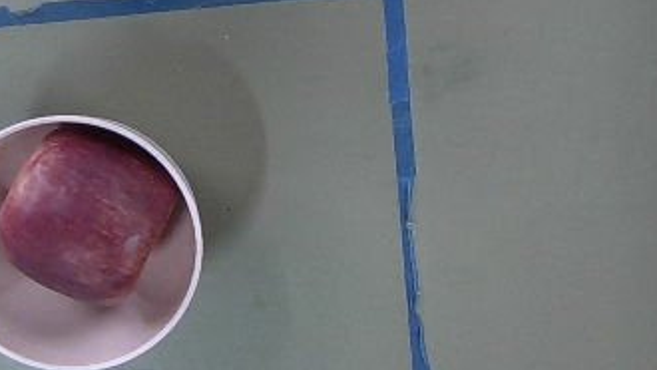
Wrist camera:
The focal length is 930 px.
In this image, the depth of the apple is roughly 16.6 inches.
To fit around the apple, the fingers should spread 2.7 inches.
